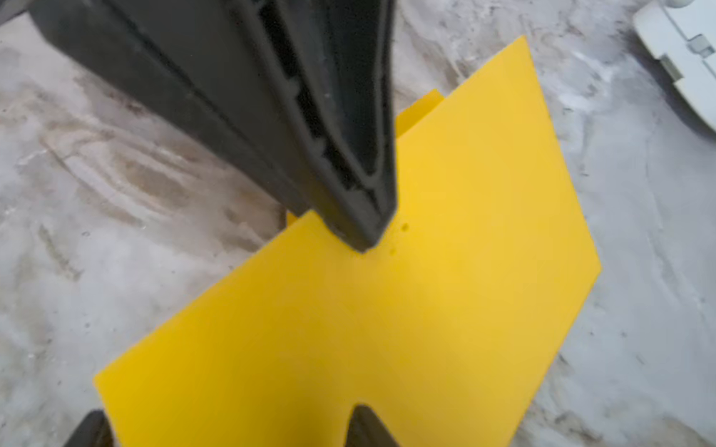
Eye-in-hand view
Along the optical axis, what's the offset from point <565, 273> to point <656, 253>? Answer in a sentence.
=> Relative to the camera, point <656, 253> is deeper than point <565, 273> by 0.057 m.
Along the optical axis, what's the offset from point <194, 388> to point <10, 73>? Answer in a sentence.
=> Relative to the camera, point <10, 73> is deeper than point <194, 388> by 0.049 m.
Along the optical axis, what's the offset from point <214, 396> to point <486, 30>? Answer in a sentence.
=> Relative to the camera, point <486, 30> is deeper than point <214, 396> by 0.191 m.
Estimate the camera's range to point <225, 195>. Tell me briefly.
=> Judging by eye, point <225, 195> is 0.157 m from the camera.
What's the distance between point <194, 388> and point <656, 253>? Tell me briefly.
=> The distance from point <194, 388> to point <656, 253> is 0.239 m.
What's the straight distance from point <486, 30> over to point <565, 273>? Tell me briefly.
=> The 3D distance between point <486, 30> and point <565, 273> comes to 0.135 m.
